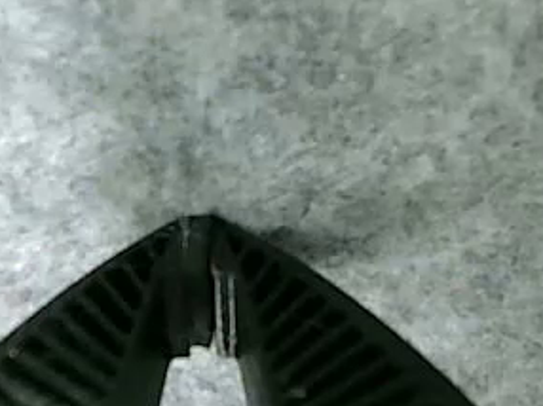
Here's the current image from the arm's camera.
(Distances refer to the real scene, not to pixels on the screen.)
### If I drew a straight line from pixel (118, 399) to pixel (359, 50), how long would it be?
About 2.2 in apart.

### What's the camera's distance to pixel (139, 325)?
4.3 in from the camera.

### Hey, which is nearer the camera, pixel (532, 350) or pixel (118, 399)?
pixel (118, 399)

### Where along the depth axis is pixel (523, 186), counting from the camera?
Roughly 5.2 in.

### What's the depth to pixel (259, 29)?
4.6 in.

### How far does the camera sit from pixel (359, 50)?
It's 4.7 in away.

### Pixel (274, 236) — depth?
About 5.5 in from the camera.

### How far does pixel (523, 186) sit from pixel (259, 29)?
Just about 1.9 in.

